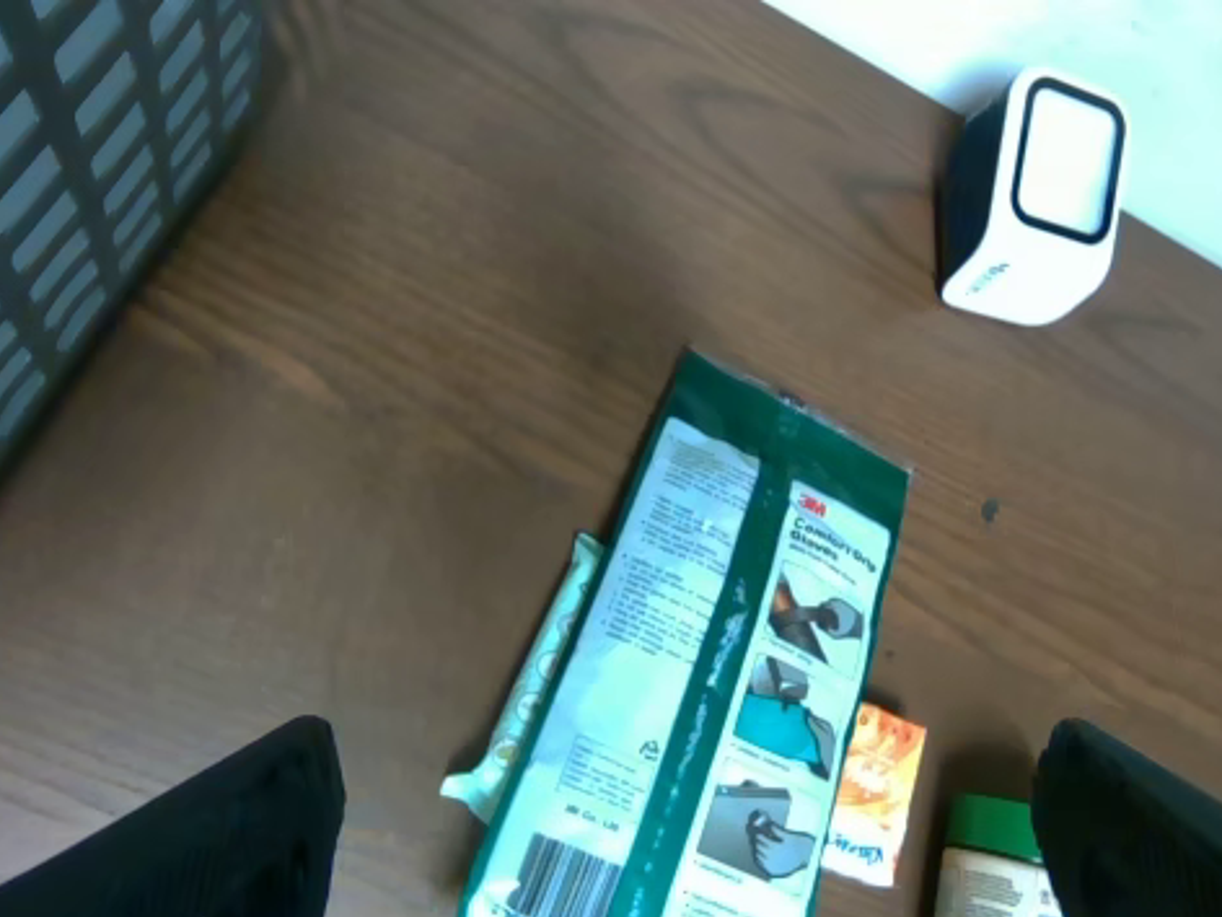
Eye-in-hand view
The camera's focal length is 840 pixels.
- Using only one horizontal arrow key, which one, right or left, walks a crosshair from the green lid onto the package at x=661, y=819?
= left
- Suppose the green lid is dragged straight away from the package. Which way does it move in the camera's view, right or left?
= right
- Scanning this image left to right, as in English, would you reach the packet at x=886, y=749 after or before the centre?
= after
